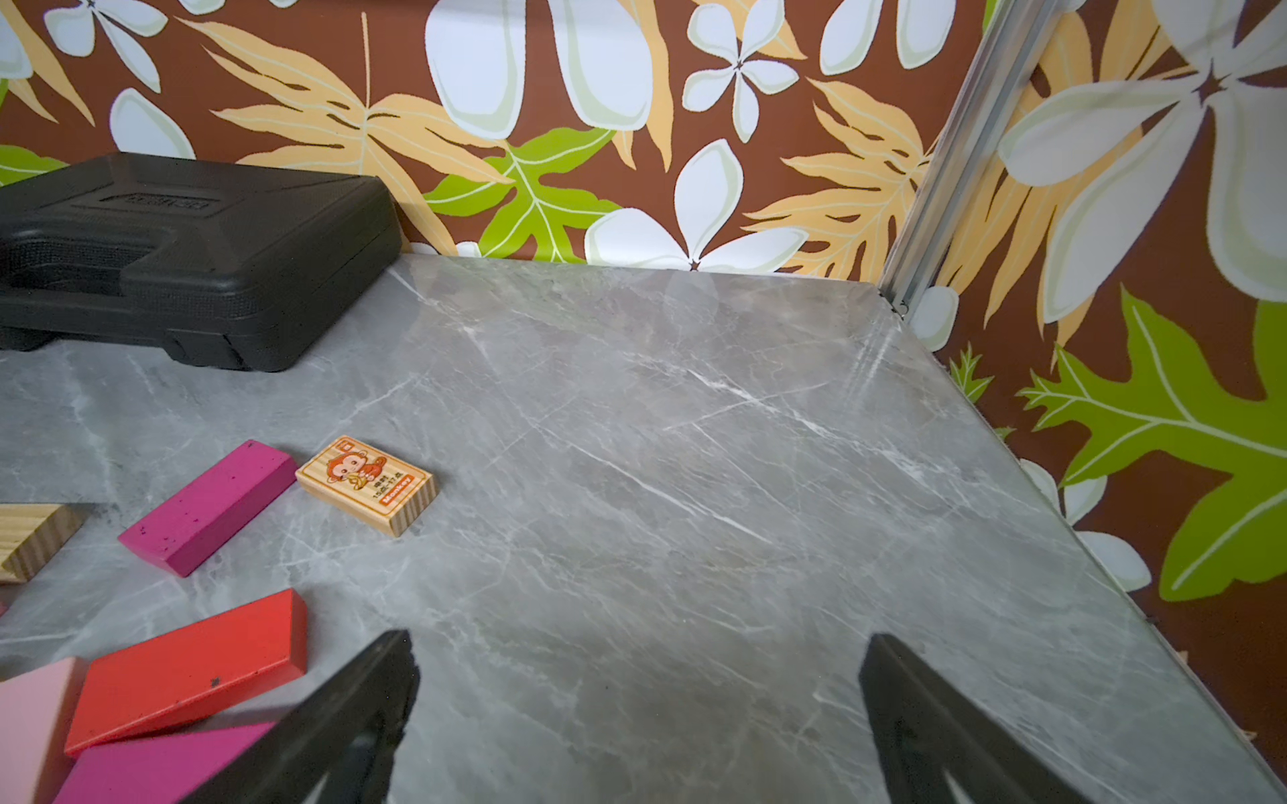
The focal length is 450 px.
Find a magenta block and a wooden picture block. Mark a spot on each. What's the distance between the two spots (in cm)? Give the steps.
Magenta block: pixel (208, 508), depth ~ 20.5 cm
Wooden picture block: pixel (367, 484), depth ~ 22.1 cm
Offset in the image plane ~ 6.3 cm
Depth offset = 22.1 - 20.5 = 1.6 cm
Straight-line distance = sqrt(offset in the image plane**2 + depth offset**2) = sqrt(6.3**2 + 1.6**2) = 6.5 cm
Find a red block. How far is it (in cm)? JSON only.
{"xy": [188, 668], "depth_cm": 16.0}
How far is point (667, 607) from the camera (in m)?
0.204
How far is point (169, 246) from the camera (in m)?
0.268
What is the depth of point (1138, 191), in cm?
28.4
